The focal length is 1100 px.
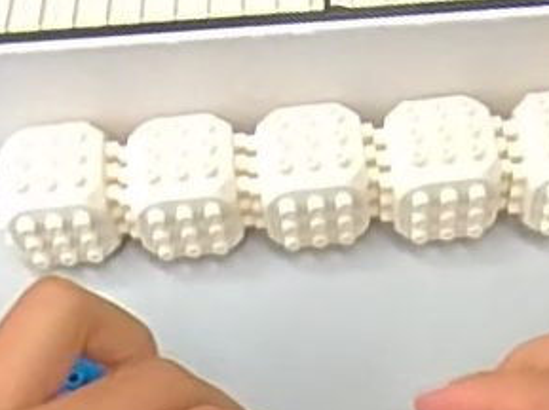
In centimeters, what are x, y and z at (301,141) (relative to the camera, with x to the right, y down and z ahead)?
(0.8, -1.8, 31.5)

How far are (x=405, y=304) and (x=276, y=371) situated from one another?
42 millimetres

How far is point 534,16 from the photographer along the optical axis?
0.314 meters

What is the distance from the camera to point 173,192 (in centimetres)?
31.1

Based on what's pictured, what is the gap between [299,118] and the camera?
0.320 metres

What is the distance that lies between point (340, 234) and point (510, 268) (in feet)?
0.168

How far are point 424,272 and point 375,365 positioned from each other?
0.034m

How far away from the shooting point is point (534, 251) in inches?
12.82

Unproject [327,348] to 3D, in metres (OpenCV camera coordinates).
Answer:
(0.015, 0.041, 0.314)

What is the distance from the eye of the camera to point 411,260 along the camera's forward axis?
327 millimetres

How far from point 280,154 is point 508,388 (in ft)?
0.326

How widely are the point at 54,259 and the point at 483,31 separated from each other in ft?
0.463

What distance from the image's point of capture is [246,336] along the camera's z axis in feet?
1.050

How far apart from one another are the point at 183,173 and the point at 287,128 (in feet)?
0.108

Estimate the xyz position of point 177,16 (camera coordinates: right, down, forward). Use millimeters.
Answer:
(-28, -54, 325)

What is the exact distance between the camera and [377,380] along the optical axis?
1.002ft

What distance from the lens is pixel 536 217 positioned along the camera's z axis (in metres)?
0.315

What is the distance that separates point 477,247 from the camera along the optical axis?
1.075 ft
